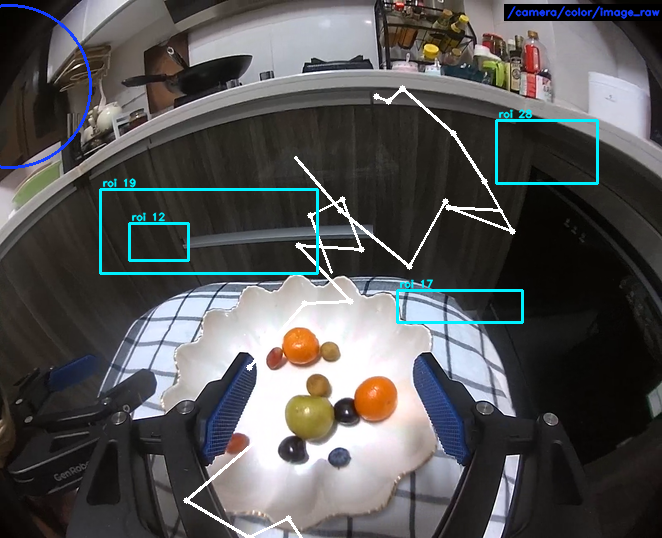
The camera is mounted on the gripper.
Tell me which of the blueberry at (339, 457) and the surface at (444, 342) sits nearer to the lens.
blueberry at (339, 457)

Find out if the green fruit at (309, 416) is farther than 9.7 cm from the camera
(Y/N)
Y.

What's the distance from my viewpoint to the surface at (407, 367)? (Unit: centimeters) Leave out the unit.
25.1

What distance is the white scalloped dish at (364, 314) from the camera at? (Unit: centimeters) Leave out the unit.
30.5

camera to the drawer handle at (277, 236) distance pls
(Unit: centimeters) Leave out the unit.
67.0

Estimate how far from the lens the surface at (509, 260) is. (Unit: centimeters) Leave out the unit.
60.1

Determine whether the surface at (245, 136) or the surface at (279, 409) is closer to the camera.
surface at (279, 409)

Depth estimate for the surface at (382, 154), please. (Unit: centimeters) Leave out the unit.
51.3

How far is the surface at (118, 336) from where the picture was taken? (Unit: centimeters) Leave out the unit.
73.4

